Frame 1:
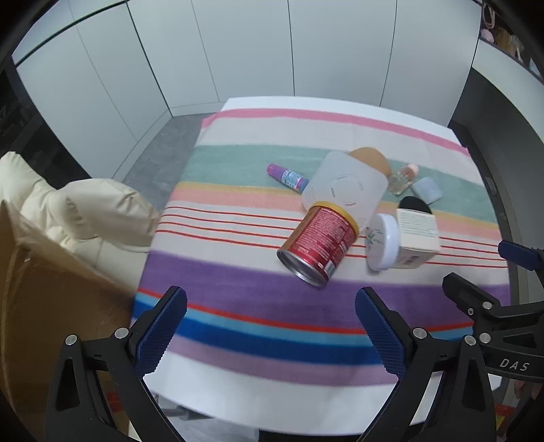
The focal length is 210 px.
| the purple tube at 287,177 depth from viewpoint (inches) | 10.0 |
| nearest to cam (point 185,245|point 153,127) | point 185,245 |
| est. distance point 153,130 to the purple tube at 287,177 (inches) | 52.2 |
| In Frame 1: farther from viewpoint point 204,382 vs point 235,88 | point 235,88 |
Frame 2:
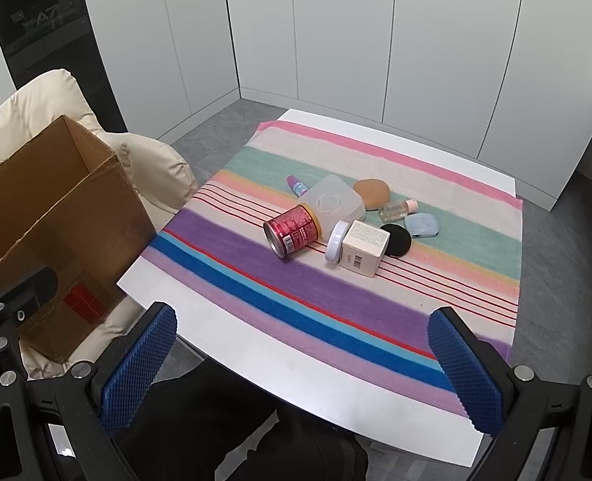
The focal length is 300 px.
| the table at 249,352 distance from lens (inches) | 13.5 |
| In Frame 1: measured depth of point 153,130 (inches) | 44.3 |
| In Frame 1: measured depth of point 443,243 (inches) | 8.1 |
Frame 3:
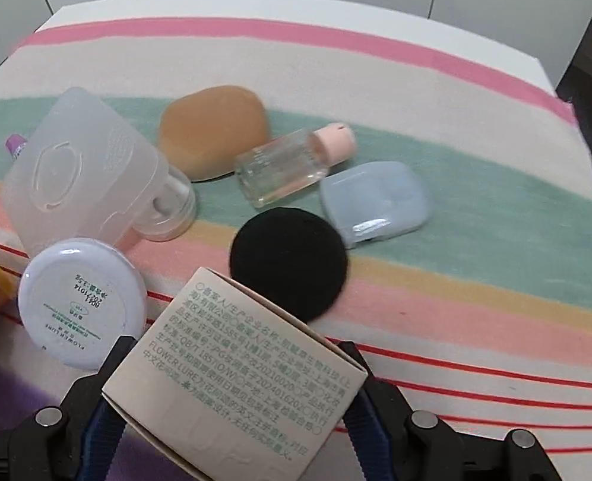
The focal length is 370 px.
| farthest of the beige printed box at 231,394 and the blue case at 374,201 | blue case |
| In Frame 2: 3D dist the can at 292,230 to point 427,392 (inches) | 10.5 |
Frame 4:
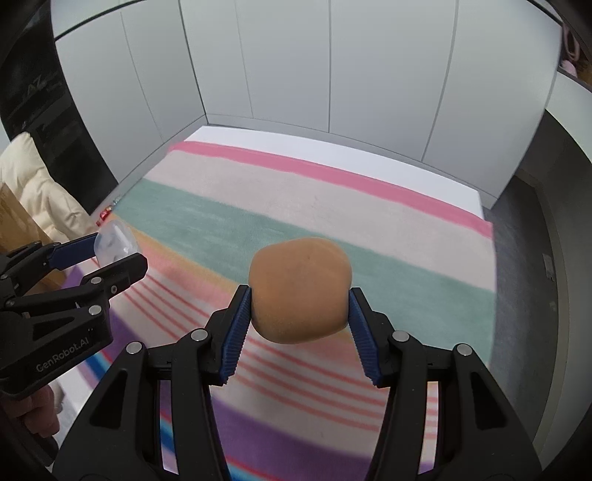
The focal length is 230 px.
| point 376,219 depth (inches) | 9.9 |
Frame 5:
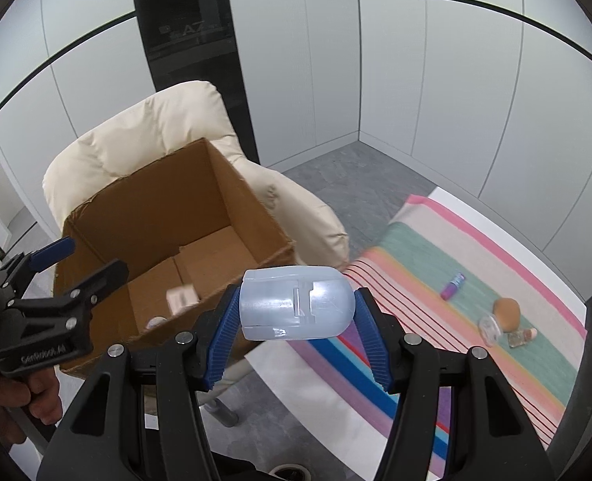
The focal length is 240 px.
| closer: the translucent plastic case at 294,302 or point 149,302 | translucent plastic case at 294,302 |
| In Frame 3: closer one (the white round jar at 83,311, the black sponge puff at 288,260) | white round jar |
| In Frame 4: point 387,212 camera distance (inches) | 10.1 |
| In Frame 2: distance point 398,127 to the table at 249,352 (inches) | 48.2 |
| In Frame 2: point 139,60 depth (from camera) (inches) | 39.9 |
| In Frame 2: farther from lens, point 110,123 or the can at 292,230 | point 110,123 |
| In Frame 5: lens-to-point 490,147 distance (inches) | 30.5 |
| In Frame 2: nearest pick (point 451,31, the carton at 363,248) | carton at 363,248 |
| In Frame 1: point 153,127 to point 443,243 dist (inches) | 60.0 |
